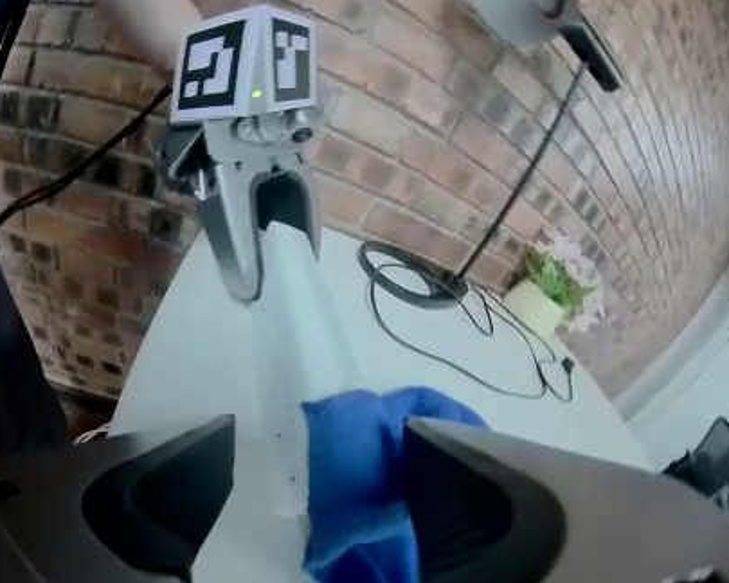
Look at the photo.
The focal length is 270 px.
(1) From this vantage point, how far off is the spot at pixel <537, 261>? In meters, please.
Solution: 0.535 m.
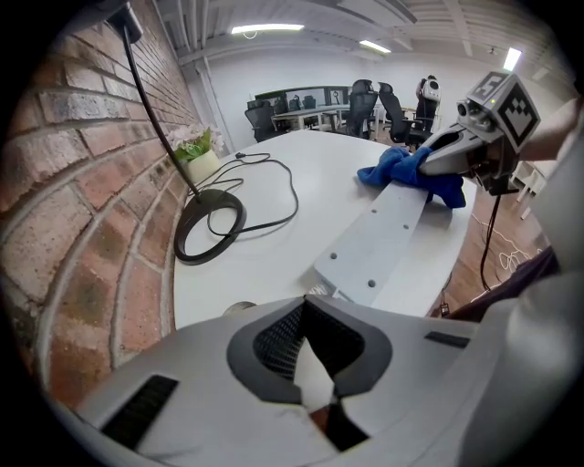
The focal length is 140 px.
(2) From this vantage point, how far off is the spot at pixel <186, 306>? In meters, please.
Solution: 0.127 m.
